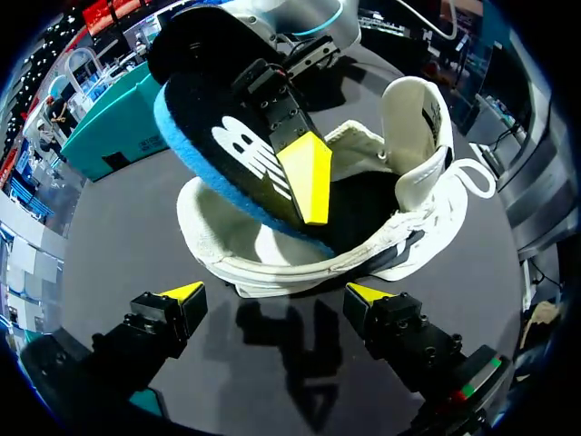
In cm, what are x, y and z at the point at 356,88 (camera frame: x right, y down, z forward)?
(15.8, -28.2, 33.1)

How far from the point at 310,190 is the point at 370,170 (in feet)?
0.27

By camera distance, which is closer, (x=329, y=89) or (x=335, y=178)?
(x=335, y=178)

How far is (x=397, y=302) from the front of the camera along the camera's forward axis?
0.07 m

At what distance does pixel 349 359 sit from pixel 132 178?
0.43 metres

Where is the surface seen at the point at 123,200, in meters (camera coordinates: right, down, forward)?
(-0.292, -0.031, 0.256)

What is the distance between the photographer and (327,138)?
0.362ft

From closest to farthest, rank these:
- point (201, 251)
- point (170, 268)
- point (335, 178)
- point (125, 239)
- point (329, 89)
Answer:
point (201, 251) < point (335, 178) < point (170, 268) < point (125, 239) < point (329, 89)

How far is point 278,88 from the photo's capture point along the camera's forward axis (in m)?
0.10

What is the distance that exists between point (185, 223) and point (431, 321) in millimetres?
248

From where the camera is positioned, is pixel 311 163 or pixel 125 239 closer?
pixel 311 163

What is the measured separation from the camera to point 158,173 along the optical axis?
26.9cm

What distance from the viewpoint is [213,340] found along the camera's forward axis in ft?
0.53

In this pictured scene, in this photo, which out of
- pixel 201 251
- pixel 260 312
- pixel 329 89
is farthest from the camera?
pixel 329 89

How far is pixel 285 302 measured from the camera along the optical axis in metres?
0.17

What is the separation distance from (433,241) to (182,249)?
271 mm

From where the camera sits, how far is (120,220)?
0.781 feet

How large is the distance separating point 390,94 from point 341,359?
0.709ft

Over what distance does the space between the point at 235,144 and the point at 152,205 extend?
24.5cm

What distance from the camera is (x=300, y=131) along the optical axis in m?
0.09

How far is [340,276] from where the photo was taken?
18.0 cm

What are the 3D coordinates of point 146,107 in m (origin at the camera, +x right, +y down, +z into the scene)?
(-0.215, -0.171, 0.205)

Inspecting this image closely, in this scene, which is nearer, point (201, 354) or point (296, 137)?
point (296, 137)
